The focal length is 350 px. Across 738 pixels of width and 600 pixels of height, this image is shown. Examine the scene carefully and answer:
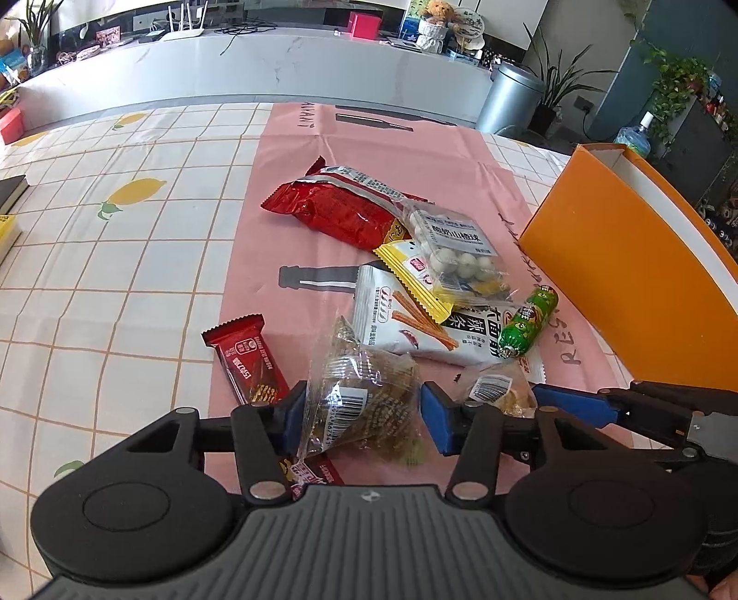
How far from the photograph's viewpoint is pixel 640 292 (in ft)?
0.697

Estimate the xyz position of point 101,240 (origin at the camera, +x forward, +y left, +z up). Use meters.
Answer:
(0.204, 0.212, 0.054)

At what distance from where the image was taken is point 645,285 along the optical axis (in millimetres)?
207

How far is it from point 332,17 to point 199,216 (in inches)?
67.32

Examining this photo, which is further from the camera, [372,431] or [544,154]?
[544,154]

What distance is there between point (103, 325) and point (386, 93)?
1.633 meters

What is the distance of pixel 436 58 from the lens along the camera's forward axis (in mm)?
1275

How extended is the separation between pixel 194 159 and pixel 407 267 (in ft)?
0.775

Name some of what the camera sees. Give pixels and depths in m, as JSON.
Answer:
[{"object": "worktop", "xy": [138, 258], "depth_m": 0.203}]

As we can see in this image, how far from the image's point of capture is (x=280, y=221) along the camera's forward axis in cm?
25.0

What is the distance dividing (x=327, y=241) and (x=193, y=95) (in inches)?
61.23

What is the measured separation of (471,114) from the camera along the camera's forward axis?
1.537 metres

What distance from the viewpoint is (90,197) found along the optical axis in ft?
0.742

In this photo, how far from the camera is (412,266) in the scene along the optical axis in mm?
222

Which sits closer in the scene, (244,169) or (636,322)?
(636,322)

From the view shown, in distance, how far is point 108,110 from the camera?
1077 millimetres

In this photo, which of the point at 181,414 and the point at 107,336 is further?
the point at 107,336

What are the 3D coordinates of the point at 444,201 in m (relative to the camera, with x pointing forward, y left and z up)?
(0.311, -0.070, 0.102)
